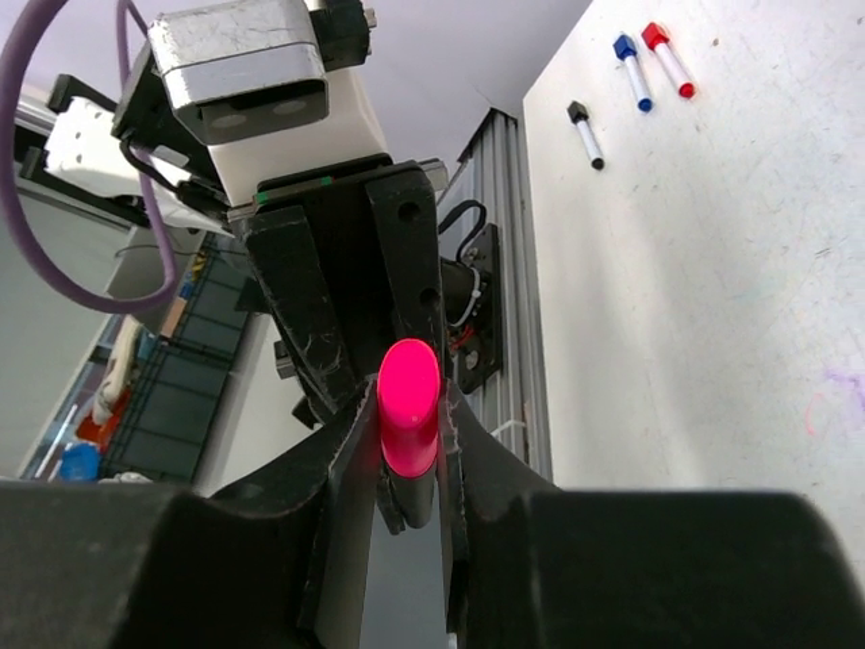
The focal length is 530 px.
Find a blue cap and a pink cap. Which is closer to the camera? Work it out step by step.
Blue cap: at (623, 46), depth ≈ 44.6 cm
Pink cap: at (410, 377), depth ≈ 13.1 cm
Compare the depths: 13.1 < 44.6
Closer: pink cap
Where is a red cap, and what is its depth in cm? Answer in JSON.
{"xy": [653, 34], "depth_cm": 41.4}
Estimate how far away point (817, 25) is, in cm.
28.6
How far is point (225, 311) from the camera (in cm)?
252.4
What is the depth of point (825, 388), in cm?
22.0
